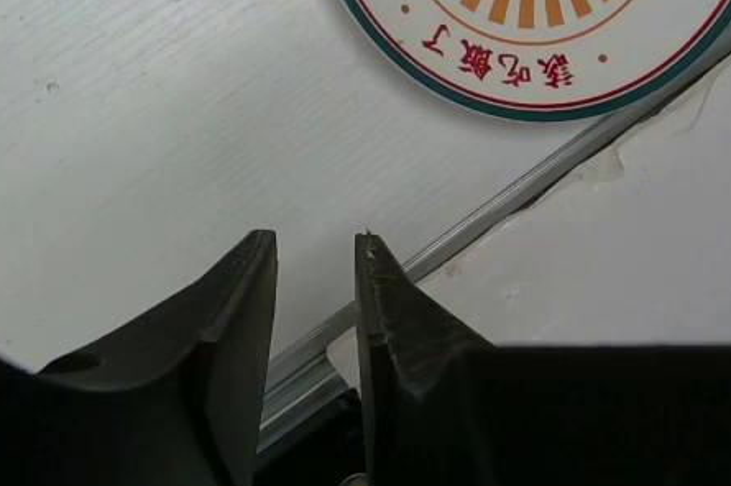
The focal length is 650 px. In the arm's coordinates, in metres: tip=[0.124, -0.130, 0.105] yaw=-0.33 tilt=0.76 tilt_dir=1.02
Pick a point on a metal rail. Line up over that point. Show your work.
Metal rail: at (533, 183)
Spot straight below the gripper: (273, 183)
Gap right in the image ≈ 0.102 m
Gap up in the image ≈ -0.003 m
Image right, in the arm's axes = (cos(yaw), sin(yaw)) = (cos(-0.33), sin(-0.33)) = (0.946, -0.324)
Image up, in the arm's axes = (-sin(yaw), cos(yaw)) = (0.324, 0.946)
Move = gap right × image right + gap up × image up = 0.102 × (0.946, -0.324) + (-0.003) × (0.324, 0.946) = (0.096, -0.036) m
Goal = tip + move = (0.124, -0.130) + (0.096, -0.036) = (0.220, -0.166) m
Distance to move = √(0.096² + (-0.036)²) = 0.103 m
Lined up to begin with (within 0.02 m)? 0.103 ≥ 0.02, so no
